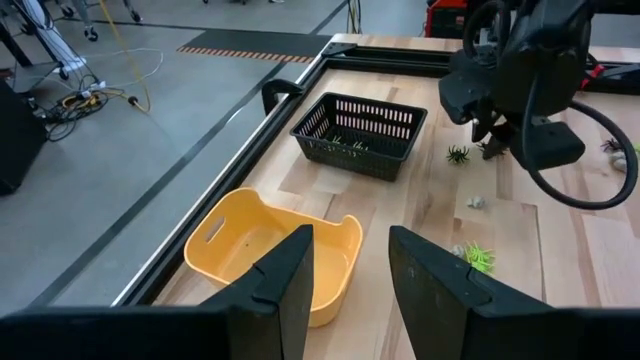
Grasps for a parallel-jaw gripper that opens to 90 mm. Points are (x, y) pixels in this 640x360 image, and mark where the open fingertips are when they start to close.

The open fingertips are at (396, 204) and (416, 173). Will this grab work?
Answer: No

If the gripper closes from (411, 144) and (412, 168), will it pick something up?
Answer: No

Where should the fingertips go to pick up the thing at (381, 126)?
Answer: [[394, 151], [429, 160]]

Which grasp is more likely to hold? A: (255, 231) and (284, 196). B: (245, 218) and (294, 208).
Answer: A

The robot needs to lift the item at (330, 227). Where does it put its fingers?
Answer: [[298, 240], [308, 222]]

